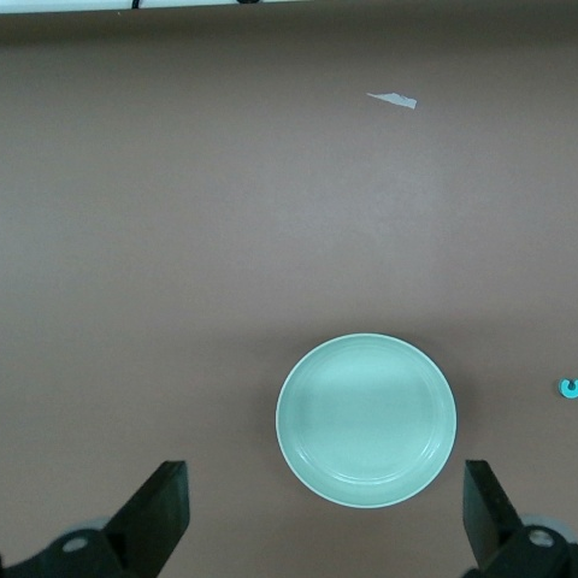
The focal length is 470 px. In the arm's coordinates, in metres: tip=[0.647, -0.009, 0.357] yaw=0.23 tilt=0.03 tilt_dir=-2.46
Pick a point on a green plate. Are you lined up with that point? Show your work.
Green plate: pixel (365, 416)
Going straight down, the gripper lands at: (357, 316)
Offset right in the picture ≈ 0.007 m
Offset up in the picture ≈ -0.112 m
Picture right, in the arm's axes = (cos(yaw), sin(yaw)) = (cos(0.23), sin(0.23)) = (0.974, 0.228)
Picture up, in the arm's axes = (-sin(yaw), cos(yaw)) = (-0.228, 0.974)
Move = offset right × picture right + offset up × picture up = 0.007 × (0.974, 0.228) + (-0.112) × (-0.228, 0.974) = (0.032, -0.107) m
Goal = tip + move = (0.647, -0.009) + (0.032, -0.107) = (0.679, -0.116) m
Distance to move = √(0.032² + (-0.107)²) = 0.112 m
Lined up (within 0.02 m)? 0.112 ≥ 0.02, so no
